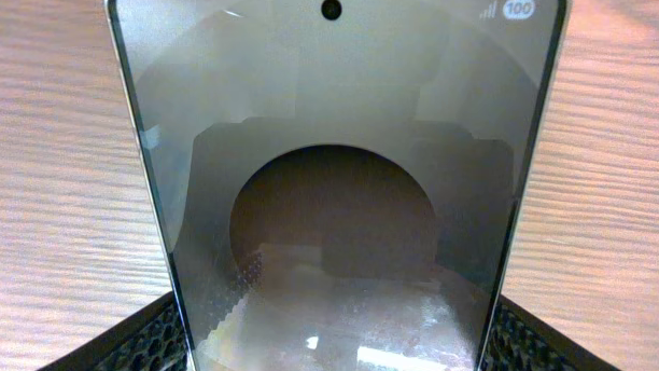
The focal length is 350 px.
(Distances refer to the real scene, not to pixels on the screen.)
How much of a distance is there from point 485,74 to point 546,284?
0.450ft

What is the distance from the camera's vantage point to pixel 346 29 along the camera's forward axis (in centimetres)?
6.1

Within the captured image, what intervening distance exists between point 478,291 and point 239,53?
72 mm

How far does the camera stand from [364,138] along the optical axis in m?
0.068

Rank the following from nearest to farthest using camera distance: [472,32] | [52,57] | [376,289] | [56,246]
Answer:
[472,32] < [376,289] < [52,57] < [56,246]

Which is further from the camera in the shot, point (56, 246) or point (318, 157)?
point (56, 246)

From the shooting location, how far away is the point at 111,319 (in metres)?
0.148

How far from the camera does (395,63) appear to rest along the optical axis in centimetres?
6.3

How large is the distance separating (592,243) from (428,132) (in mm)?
137

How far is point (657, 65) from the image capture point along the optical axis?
13.1 cm

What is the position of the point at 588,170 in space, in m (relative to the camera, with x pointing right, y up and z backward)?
(0.108, 0.006, -0.143)

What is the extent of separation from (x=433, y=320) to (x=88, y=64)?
13.2 centimetres

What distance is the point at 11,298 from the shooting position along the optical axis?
0.141m

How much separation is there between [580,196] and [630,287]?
0.061m

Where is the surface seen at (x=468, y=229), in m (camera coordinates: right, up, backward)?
(0.030, -0.009, -0.075)

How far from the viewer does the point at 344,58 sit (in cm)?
6.3

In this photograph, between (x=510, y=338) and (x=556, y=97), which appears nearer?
(x=510, y=338)

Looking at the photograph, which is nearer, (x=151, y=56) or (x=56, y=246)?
(x=151, y=56)

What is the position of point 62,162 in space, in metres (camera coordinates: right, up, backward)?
(-0.095, 0.008, -0.126)

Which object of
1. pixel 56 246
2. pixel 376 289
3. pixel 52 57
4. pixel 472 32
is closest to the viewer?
pixel 472 32

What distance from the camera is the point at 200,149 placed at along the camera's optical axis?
2.76 inches

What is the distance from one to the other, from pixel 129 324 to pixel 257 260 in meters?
0.029

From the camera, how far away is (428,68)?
0.063m
